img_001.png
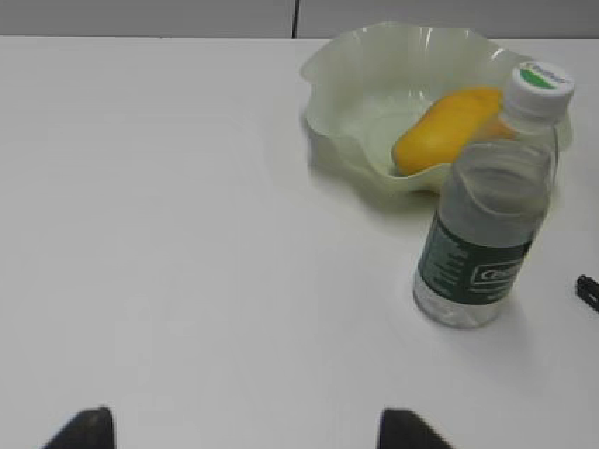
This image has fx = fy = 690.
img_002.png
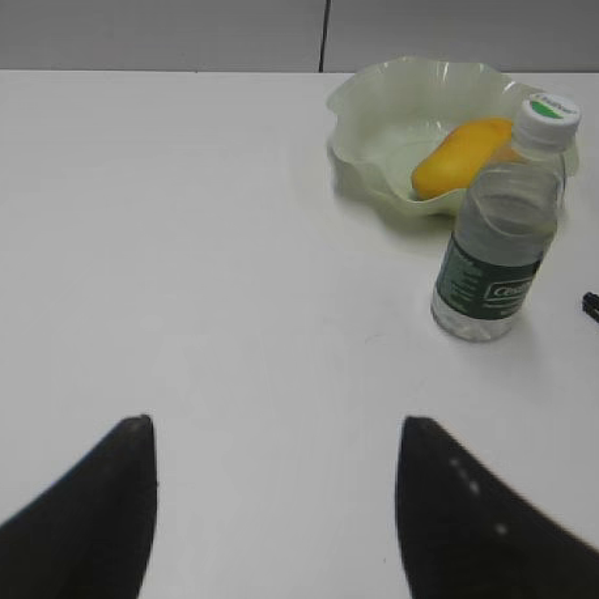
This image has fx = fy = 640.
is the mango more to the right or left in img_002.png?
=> right
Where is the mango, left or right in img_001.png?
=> right
